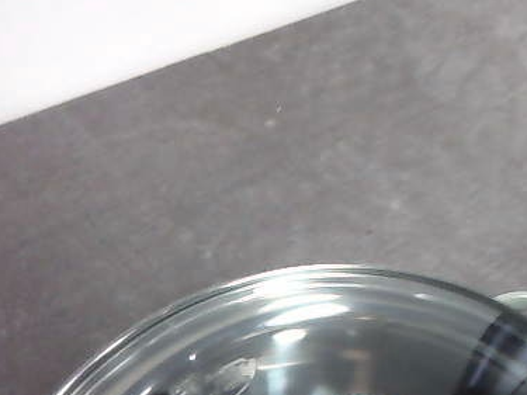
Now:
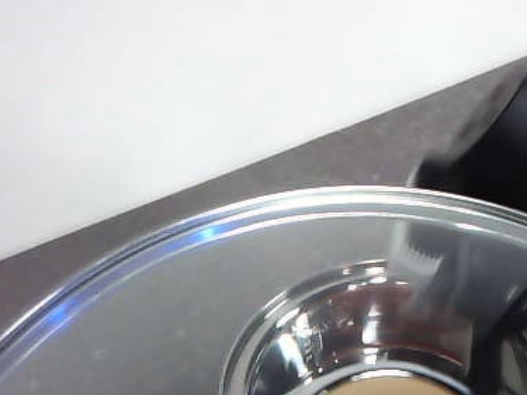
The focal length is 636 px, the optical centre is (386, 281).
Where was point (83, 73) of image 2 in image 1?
out of view
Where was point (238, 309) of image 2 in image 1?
out of view
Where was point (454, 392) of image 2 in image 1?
moved
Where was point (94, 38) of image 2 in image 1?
out of view
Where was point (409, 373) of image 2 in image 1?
moved
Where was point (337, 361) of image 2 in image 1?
out of view
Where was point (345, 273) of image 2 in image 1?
out of view
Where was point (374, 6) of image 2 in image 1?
out of view
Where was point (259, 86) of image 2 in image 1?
out of view
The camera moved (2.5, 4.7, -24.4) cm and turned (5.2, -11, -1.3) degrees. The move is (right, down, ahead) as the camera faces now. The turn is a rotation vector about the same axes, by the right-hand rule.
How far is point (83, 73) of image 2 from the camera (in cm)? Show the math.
In image 1: out of view, so can't triangulate
Estimated depth ≈ 68.5 cm
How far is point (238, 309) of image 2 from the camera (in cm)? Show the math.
In image 1: out of view, so can't triangulate
Estimated depth ≈ 18.6 cm
